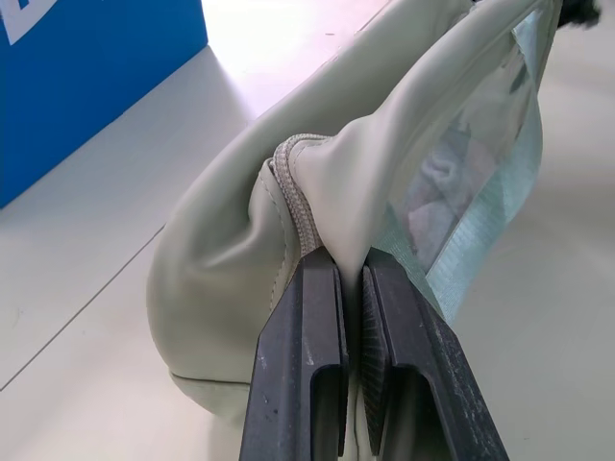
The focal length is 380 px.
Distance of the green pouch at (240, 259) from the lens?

It's roughly 10 cm from the lens.

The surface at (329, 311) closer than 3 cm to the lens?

no

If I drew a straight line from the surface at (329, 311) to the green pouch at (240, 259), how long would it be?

About 4 cm.

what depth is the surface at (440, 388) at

The surface at (440, 388) sits about 6 cm away.

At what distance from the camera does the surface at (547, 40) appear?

Depth: 19 cm.

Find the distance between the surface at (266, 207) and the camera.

Roughly 9 cm from the viewpoint.

